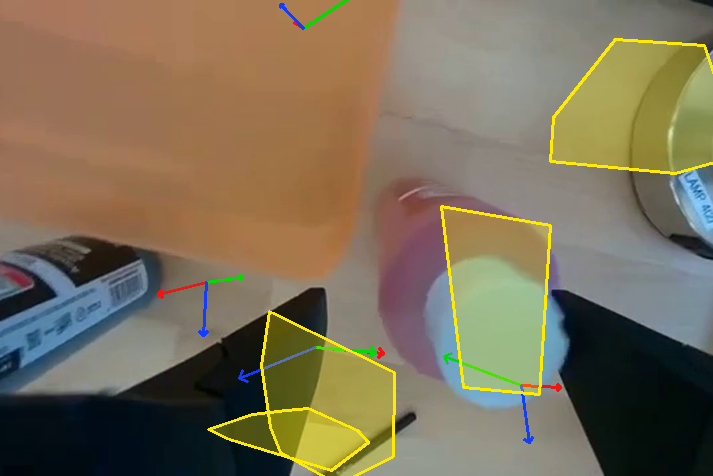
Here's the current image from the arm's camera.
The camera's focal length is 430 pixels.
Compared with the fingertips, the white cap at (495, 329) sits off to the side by 0.8 centimetres right.
